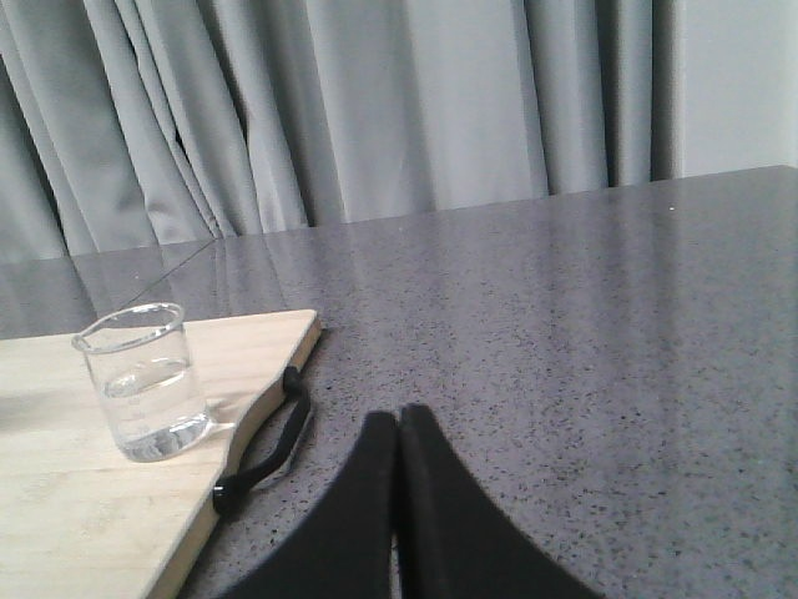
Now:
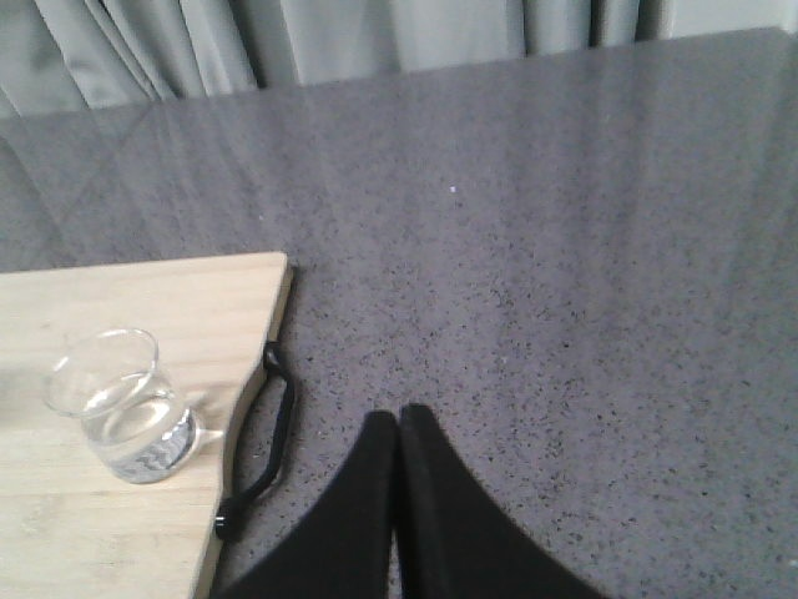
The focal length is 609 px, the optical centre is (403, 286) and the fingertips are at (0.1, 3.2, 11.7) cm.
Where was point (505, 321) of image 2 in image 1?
[525, 355]
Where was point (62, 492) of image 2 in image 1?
[67, 470]
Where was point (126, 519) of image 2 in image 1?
[125, 487]
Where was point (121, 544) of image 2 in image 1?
[115, 505]
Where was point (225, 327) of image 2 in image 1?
[250, 358]
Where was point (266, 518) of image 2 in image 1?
[267, 502]
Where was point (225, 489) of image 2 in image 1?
[228, 466]
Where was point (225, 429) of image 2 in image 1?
[236, 423]
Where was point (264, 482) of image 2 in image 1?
[268, 466]
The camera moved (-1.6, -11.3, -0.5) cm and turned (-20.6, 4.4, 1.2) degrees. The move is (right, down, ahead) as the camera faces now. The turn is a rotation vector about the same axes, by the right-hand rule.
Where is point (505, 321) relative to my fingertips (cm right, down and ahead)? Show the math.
In image 1: (525, 355)
Lens distortion: small
Corrected for the turn = (525, 355) rotated by (20.6, -4.4, -1.2) degrees = (478, 131)
Parallax in y = 131 - 321 = -190 px
Pixels from centre = 131 - 286 = -155 px
Depth = (focal length * move down - pixels from centre * move ahead) / parallax = (609 * (-11.3) - (-155) * (-0.5)) / (-190) = (-6881.7 - 77.5) / (-190) = -6959.2 / (-190) = 36.6 cm
Right of the camera = (x - centre x) * depth / focal length = (505 - 403) * 36.6 / 609 = 6.1 cm
Down from the camera = (y - centre y) * depth / focal length = (321 - 286) * 36.6 / 609 = 2.1 cm
From the fingertips = (right, down, depth) - fingertips = (6.1, 2.1, 36.6) - (0.1, 3.2, 11.7) = (6.0, -1.1, 24.9) cm
Is that point where the fingertips would close? no
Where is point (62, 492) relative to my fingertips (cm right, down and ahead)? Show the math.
In image 1: (67, 470)
Lens distortion: small
Corrected for the turn = (67, 470) rotated by (20.6, -4.4, -1.2) degrees = (21, 256)
Parallax in y = 256 - 492 = -236 px
Pixels from centre = 256 - 286 = -30 px
Depth = (focal length * move down - pixels from centre * move ahead) / parallax = (609 * (-11.3) - (-30) * (-0.5)) / (-236) = (-6881.7 - 15) / (-236) = -6896.7 / (-236) = 29.2 cm
Right of the camera ~ -16.1 cm
Down from the camera ~ 9.8 cm
From the fingertips = (right, down, depth) - fingertips = (-16.1, 9.8, 29.2) - (0.1, 3.2, 11.7) = (-16.2, 6.6, 17.5) cm
Is that point where the fingertips would close? no
